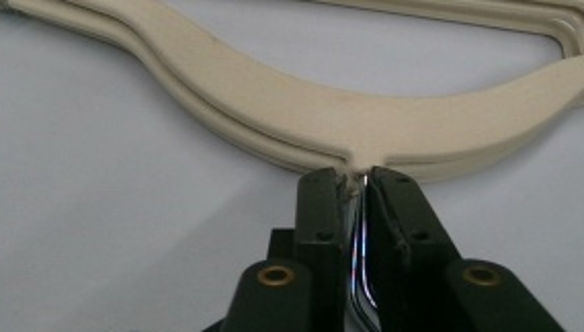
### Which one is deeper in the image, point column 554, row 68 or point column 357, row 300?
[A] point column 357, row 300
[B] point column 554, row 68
B

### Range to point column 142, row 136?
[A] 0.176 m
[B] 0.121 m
B

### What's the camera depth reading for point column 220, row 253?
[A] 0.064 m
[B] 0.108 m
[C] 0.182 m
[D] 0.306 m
B

